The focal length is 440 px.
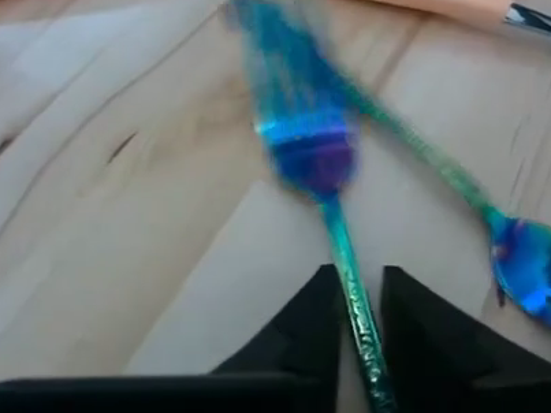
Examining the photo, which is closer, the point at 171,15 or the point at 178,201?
the point at 178,201

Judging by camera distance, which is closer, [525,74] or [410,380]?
[410,380]

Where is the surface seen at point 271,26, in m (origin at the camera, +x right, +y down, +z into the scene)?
(-0.001, -0.052, 0.129)

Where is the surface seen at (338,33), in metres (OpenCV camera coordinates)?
(0.018, -0.049, 0.124)

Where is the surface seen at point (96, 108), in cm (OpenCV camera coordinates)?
(-5.1, -2.8, 13.4)

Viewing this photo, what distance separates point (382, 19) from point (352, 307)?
0.08 metres

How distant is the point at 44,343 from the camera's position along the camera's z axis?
0.10m

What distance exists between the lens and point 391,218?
0.10 meters

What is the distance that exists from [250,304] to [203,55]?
0.07 meters

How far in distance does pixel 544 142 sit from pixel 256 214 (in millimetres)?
71

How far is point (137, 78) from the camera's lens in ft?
0.44

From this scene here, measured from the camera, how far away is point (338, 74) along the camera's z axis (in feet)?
0.38

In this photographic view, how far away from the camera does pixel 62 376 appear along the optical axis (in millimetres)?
101

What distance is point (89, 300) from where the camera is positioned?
0.11 metres

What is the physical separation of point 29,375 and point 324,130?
8.5 cm

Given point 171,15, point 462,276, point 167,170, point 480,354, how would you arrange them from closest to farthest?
point 480,354 < point 462,276 < point 167,170 < point 171,15

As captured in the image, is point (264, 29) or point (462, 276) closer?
point (462, 276)

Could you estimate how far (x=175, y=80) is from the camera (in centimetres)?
12.9

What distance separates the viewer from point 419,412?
75 millimetres

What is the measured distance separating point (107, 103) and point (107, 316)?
63 millimetres

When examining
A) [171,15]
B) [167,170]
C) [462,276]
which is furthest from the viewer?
[171,15]

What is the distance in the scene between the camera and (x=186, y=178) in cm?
11.2

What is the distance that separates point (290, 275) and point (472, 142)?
0.178ft
